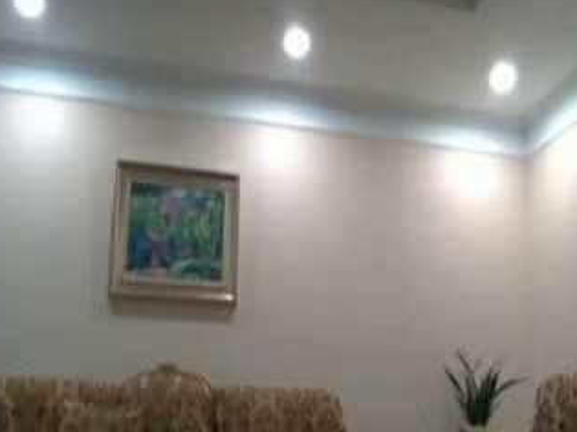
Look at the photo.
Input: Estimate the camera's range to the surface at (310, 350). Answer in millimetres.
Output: 3746mm.
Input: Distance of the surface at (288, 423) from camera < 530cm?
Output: Yes.
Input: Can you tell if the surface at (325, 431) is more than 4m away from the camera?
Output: No.
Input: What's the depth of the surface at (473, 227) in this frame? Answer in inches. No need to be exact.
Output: 164in.
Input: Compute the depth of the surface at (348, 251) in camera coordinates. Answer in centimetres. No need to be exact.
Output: 394cm.
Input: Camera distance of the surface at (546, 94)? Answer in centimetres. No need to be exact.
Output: 412cm.
